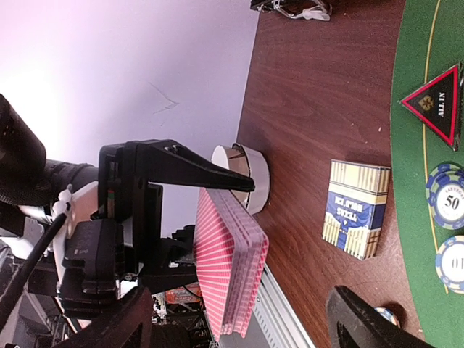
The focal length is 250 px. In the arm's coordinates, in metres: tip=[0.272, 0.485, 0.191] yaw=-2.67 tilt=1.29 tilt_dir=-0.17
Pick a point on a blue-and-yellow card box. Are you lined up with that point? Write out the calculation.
Blue-and-yellow card box: at (358, 186)
Going straight down, the gripper lands at: (239, 303)
Error right in the image ≈ -0.067 m, after correcting for the viewing angle (in raw pixels, the point is right of the landing spot)
Error up in the image ≈ 0.062 m
Image right, in the arm's axes = (cos(yaw), sin(yaw)) = (cos(-2.67), sin(-2.67)) = (-0.891, -0.454)
Image up, in the arm's axes = (-sin(yaw), cos(yaw)) = (0.454, -0.891)
Move = error right × image right + error up × image up = -0.067 × (-0.891, -0.454) + 0.062 × (0.454, -0.891) = (0.088, -0.025) m
Target = tip + move = (0.272, 0.485) + (0.088, -0.025) = (0.360, 0.460) m
Length of the move = √(0.088² + (-0.025)²) = 0.091 m
Lined up (within 0.02 m)? 0.091 ≥ 0.02, so no
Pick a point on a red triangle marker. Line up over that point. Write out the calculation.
Red triangle marker: at (436, 103)
Going straight down, the gripper lands at: (239, 303)
Error right in the image ≈ 0.027 m
Error up in the image ≈ 0.112 m
Image right, in the arm's axes = (cos(yaw), sin(yaw)) = (cos(-2.67), sin(-2.67)) = (-0.891, -0.454)
Image up, in the arm's axes = (-sin(yaw), cos(yaw)) = (0.454, -0.891)
Move = error right × image right + error up × image up = 0.027 × (-0.891, -0.454) + 0.112 × (0.454, -0.891) = (0.027, -0.112) m
Target = tip + move = (0.272, 0.485) + (0.027, -0.112) = (0.299, 0.373) m
Length of the move = √(0.027² + (-0.112)²) = 0.115 m
Lined up to begin with (within 0.02 m)? 0.115 ≥ 0.02, so no
